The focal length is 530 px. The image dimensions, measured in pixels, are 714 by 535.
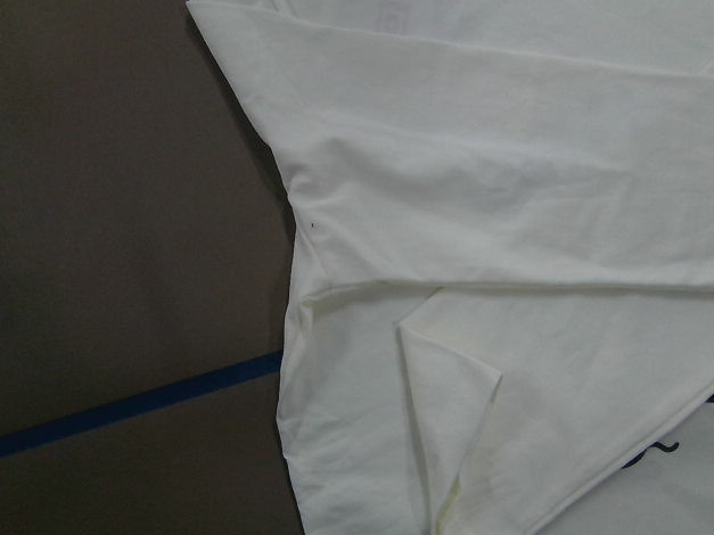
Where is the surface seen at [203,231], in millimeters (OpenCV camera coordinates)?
(-83, -19, 286)

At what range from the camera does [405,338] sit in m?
0.273

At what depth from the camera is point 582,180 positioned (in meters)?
0.299

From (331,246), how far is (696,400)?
205 millimetres

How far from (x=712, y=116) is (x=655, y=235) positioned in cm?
8.6

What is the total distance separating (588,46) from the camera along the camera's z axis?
325mm

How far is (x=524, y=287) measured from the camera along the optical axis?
0.929 feet

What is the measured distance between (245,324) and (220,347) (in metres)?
0.017

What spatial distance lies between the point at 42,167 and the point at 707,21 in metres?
0.410

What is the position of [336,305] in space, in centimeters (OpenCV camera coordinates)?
(-1.1, 2.0, 27.9)

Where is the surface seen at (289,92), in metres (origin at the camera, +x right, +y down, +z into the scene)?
(-0.039, -0.101, 0.308)

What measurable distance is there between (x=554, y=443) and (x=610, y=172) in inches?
6.03

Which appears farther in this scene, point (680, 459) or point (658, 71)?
point (658, 71)

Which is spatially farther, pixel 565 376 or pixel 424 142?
pixel 424 142

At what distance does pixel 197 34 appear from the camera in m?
0.314

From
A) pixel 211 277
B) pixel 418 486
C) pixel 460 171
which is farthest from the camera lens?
pixel 460 171

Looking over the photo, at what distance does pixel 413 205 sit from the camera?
0.295 m

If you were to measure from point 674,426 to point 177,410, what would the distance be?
0.826 feet

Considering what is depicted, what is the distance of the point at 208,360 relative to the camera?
27.0 centimetres

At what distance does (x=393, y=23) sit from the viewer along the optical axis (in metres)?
0.323

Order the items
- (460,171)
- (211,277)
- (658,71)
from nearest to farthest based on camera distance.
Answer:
(211,277), (460,171), (658,71)

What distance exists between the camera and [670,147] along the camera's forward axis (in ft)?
1.002
